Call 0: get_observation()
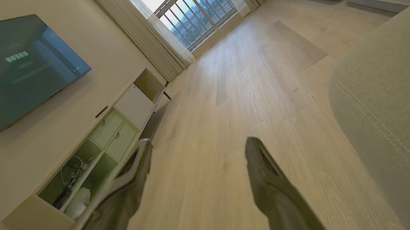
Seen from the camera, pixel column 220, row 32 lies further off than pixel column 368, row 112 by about 3.25 m.
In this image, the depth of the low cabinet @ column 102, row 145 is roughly 1.60 m.
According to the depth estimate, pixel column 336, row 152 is 0.74 m from the camera.
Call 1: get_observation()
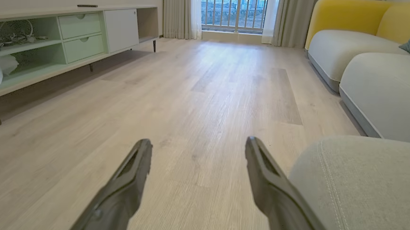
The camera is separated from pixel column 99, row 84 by 1.69 m.
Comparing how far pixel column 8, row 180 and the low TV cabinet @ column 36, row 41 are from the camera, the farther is the low TV cabinet @ column 36, row 41.
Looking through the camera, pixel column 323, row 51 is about 2.03 m away.
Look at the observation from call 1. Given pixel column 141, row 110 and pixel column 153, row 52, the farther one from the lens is pixel column 153, row 52.
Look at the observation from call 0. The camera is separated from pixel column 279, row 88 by 1.27 m.
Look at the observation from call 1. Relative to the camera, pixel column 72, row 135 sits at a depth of 1.07 m.
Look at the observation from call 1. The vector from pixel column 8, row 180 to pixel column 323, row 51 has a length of 2.24 m.
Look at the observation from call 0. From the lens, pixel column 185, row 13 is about 3.57 m away.
